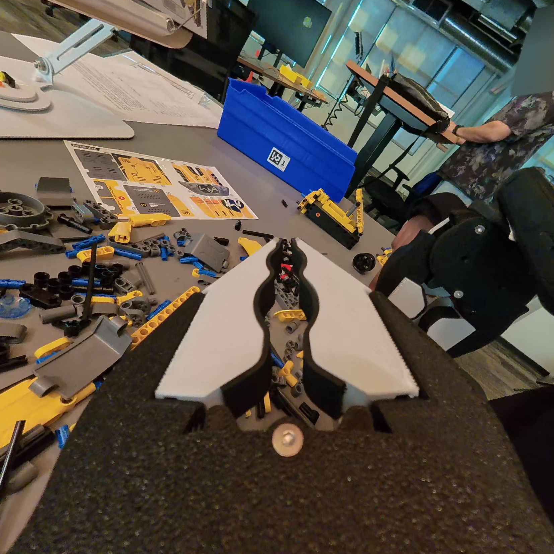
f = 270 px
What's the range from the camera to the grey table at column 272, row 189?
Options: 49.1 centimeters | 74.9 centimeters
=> 49.1 centimeters
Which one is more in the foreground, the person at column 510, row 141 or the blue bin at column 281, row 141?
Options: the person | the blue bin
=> the blue bin
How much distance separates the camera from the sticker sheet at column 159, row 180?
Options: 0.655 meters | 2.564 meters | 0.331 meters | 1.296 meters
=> 0.331 meters
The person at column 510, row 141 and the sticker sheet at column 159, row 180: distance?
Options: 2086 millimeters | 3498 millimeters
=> 2086 millimeters
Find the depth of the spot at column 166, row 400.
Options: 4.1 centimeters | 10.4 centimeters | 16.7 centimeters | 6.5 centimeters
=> 6.5 centimeters
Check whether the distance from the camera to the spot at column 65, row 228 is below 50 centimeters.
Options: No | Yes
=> Yes
